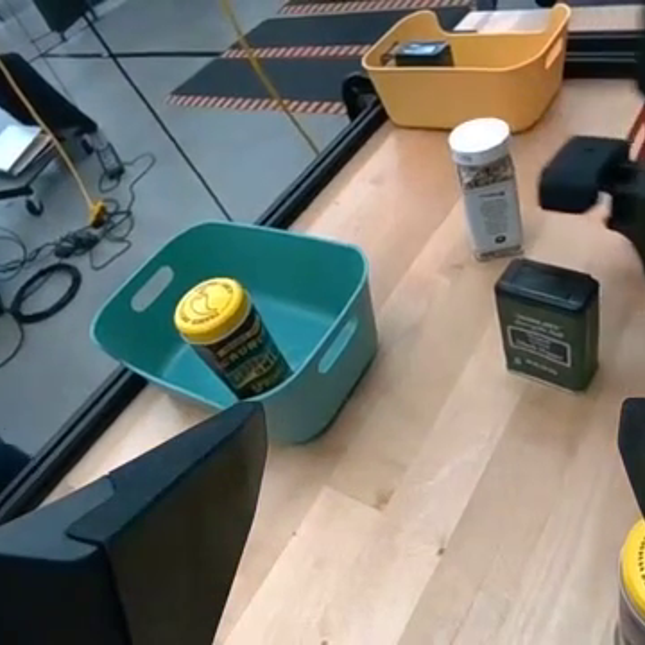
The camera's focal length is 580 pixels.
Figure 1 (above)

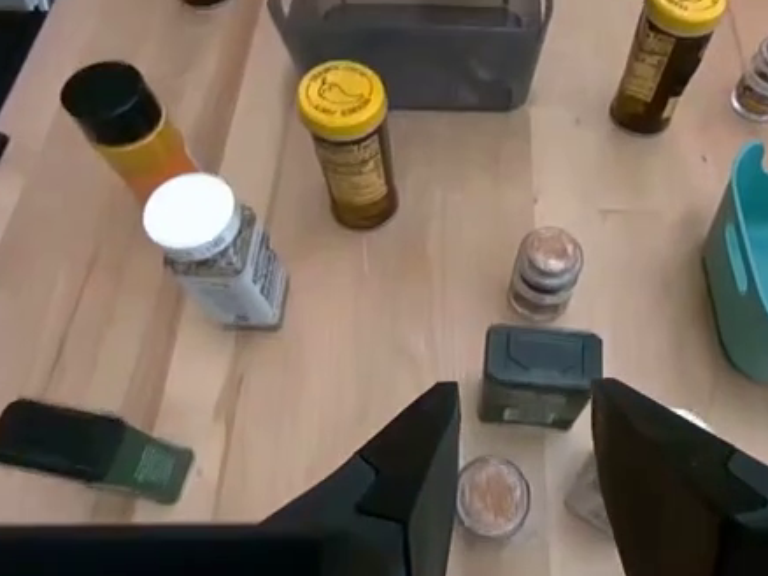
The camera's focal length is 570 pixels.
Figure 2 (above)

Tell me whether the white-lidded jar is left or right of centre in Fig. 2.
Left
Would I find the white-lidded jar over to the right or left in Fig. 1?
Right
